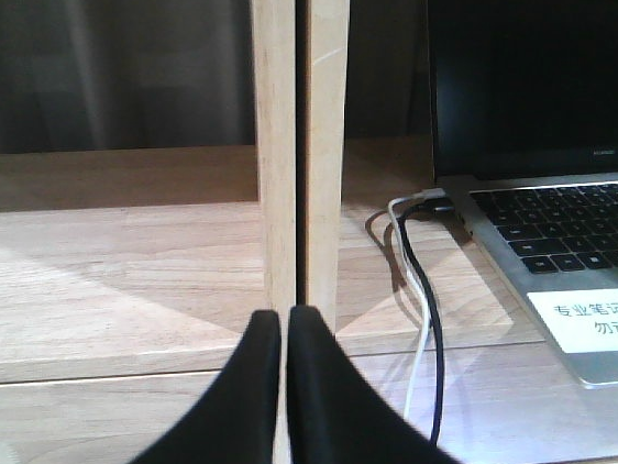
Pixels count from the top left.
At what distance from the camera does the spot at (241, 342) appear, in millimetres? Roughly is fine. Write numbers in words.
ninety-eight millimetres
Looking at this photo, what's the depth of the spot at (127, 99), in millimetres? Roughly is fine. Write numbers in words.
six hundred thirty-five millimetres
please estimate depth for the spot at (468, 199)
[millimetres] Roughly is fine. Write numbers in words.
four hundred fifty-two millimetres
